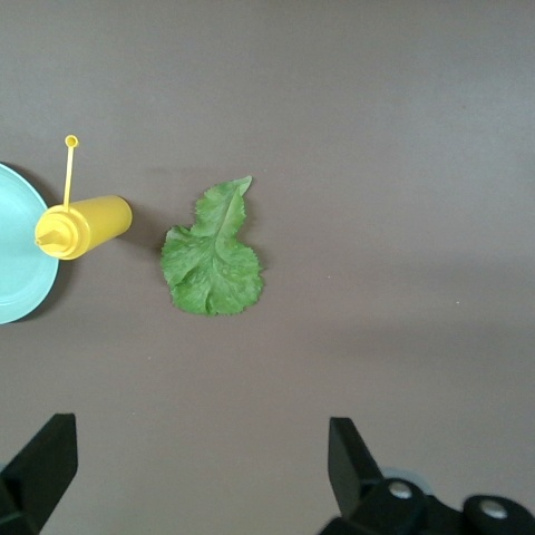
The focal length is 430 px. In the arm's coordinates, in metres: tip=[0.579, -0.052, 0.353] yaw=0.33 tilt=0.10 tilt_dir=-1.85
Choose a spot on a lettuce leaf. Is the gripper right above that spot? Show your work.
Lettuce leaf: pixel (213, 262)
Going straight down, the gripper lands at: (238, 264)
Offset right in the image ≈ -0.030 m
Offset up in the image ≈ 0.001 m
Image right, in the arm's axes = (cos(yaw), sin(yaw)) = (cos(0.33), sin(0.33)) = (0.946, 0.324)
Image up, in the arm's axes = (-sin(yaw), cos(yaw)) = (-0.324, 0.946)
Move = offset right · image right + offset up · image up = -0.030 · (0.946, 0.324) + 0.001 · (-0.324, 0.946) = (-0.029, -0.009) m
New position = tip + move = (0.579, -0.052) + (-0.029, -0.009) = (0.550, -0.061) m
Distance to move = √((-0.029)² + (-0.009)²) = 0.030 m
Lined up (within 0.02 m)? 0.030 ≥ 0.02, so no
